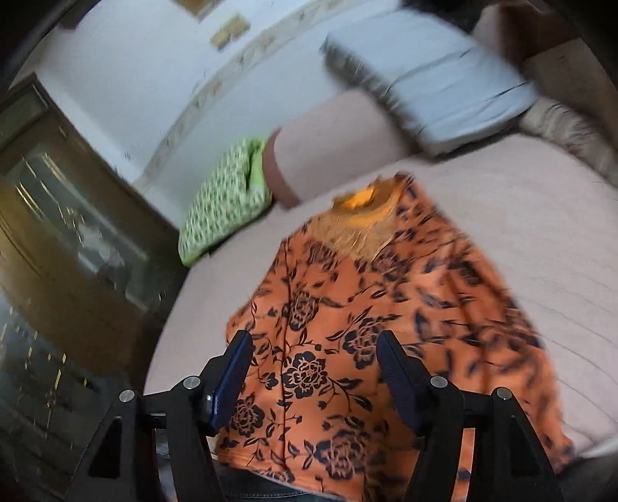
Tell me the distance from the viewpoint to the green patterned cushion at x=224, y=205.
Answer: I'd say 75.9 centimeters.
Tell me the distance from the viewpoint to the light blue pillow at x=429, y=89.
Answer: I'd say 34.2 centimeters.
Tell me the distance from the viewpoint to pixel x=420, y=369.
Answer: I'd say 8.4 centimeters.
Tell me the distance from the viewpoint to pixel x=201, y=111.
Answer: I'd say 78.7 centimeters.
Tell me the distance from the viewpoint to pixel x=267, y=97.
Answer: I'd say 73.6 centimeters.
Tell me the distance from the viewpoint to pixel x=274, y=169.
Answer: I'd say 70.8 centimeters.
